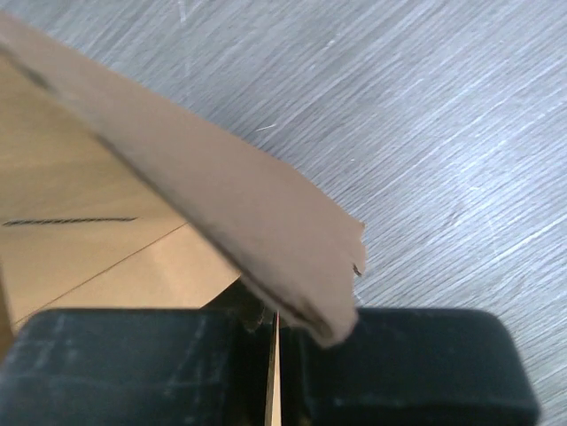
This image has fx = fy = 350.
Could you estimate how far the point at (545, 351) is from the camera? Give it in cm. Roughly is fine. About 19 centimetres.
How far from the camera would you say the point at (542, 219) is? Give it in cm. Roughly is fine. About 18 centimetres.
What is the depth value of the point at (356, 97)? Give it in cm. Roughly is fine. About 20 centimetres.
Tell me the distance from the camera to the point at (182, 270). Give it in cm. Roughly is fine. About 21 centimetres.
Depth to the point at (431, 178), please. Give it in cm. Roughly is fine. About 19 centimetres.
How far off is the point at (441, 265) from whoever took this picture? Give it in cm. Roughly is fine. About 19 centimetres.
